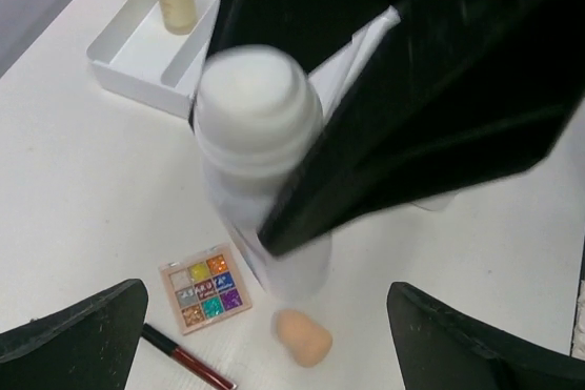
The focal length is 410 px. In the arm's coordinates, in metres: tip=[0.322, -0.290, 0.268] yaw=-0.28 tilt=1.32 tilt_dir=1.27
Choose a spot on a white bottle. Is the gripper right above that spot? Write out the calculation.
White bottle: pixel (259, 116)
Where the gripper would land: (266, 289)
Error right in the image ≈ -0.004 m
Error up in the image ≈ 0.014 m
Image right, in the arm's axes = (cos(yaw), sin(yaw)) = (cos(-0.28), sin(-0.28)) = (0.961, -0.276)
Image up, in the arm's axes = (-sin(yaw), cos(yaw)) = (0.276, 0.961)
Move = error right × image right + error up × image up = -0.004 × (0.961, -0.276) + 0.014 × (0.276, 0.961) = (0.000, 0.015) m
New position = tip + move = (0.322, -0.290) + (0.000, 0.015) = (0.322, -0.275) m
Distance to move = √(0.000² + 0.015²) = 0.015 m
Lined up (within 0.02 m)? 0.015 < 0.02, so yes
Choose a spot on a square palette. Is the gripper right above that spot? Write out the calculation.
Square palette: pixel (205, 288)
Where the gripper would land: (266, 289)
Error right in the image ≈ -0.053 m
Error up in the image ≈ 0.080 m
Image right, in the arm's axes = (cos(yaw), sin(yaw)) = (cos(-0.28), sin(-0.28)) = (0.961, -0.276)
Image up, in the arm's axes = (-sin(yaw), cos(yaw)) = (0.276, 0.961)
Move = error right × image right + error up × image up = -0.053 × (0.961, -0.276) + 0.080 × (0.276, 0.961) = (-0.029, 0.092) m
New position = tip + move = (0.322, -0.290) + (-0.029, 0.092) = (0.293, -0.198) m
Distance to move = √((-0.029)² + 0.092²) = 0.096 m
Lined up (within 0.02 m)? 0.096 ≥ 0.02, so no
